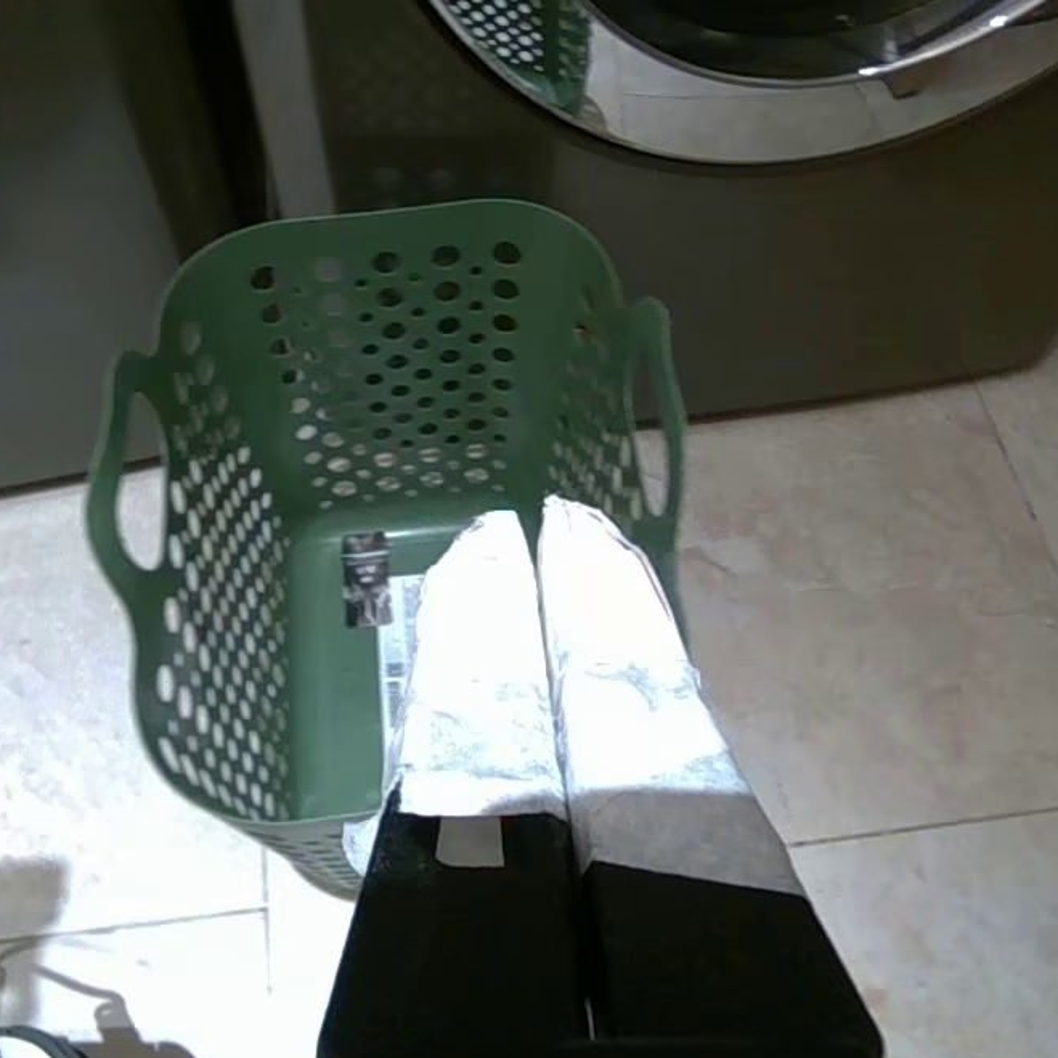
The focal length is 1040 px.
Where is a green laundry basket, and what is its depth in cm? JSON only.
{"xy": [397, 366], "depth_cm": 75.4}
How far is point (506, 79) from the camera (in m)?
0.603
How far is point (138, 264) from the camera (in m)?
0.728
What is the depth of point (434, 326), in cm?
72.5
